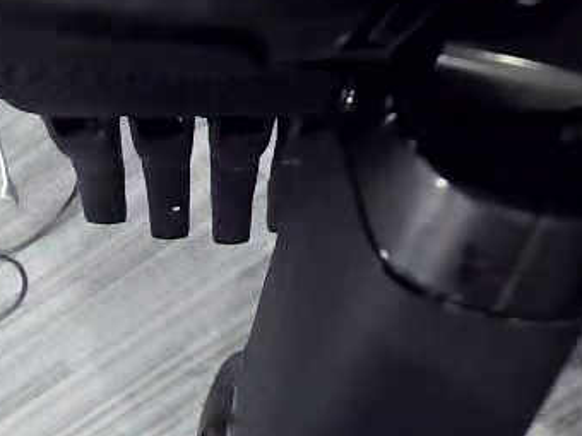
Find the depth of point (x=103, y=235). Answer in a sentence. From the viewpoint of this photo, point (x=103, y=235) is 0.667 m away.
Checking: how far is point (x=418, y=324) from my camera right now? Answer in a sentence. The camera is separated from point (x=418, y=324) by 0.062 m.
Which is nearer to us in this shot, point (x=355, y=383) or point (x=187, y=416)? Answer in a sentence. Point (x=355, y=383) and point (x=187, y=416) differ in depth, and the closer of them is point (x=355, y=383).
